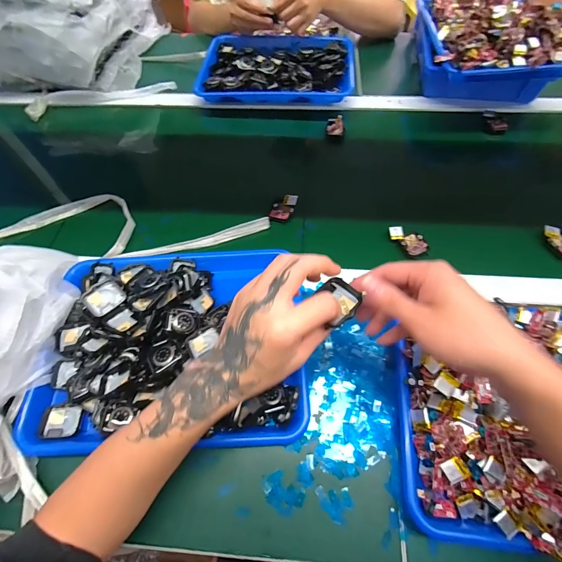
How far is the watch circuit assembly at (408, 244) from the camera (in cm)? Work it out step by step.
Edges: (392, 226), (423, 256)
Real span ≈ 6.7 cm
Span in the image = √((423 − 392)² + (256 − 226)²) = 43 px
Focal length ≈ 310 px
Distance = focal length × real span ÷ span in the image = 310 × 6.7 ÷ 43 = 48.3 cm
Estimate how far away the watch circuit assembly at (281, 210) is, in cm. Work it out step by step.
Edges: (288, 194), (278, 222)
Real span ≈ 5.0 cm
Span in the image = √((288 − 278)² + (222 − 194)²) = 30 px
Distance = focal length × real span ÷ span in the image = 310 × 5.0 ÷ 30 = 51.7 cm
